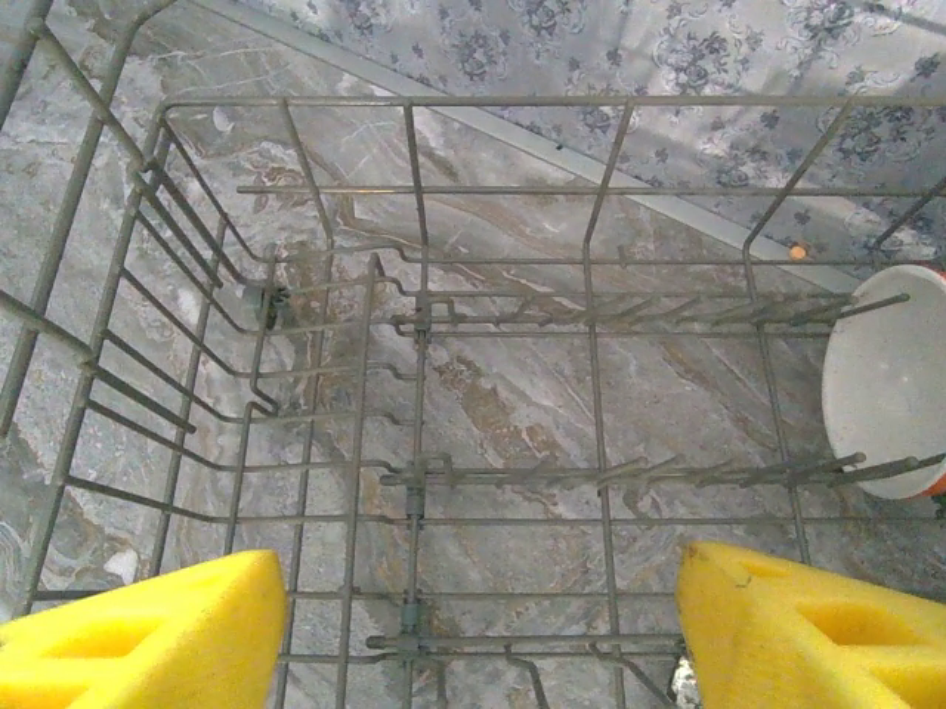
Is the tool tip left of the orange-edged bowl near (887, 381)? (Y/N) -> Y
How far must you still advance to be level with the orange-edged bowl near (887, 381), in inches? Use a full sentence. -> Along the tool axis, the orange-edged bowl near (887, 381) sits beyond the tool tip by 8.2 in.
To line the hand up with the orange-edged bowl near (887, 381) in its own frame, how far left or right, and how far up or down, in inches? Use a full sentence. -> The gripper should go 8.9 in to the right and 3.0 in down.
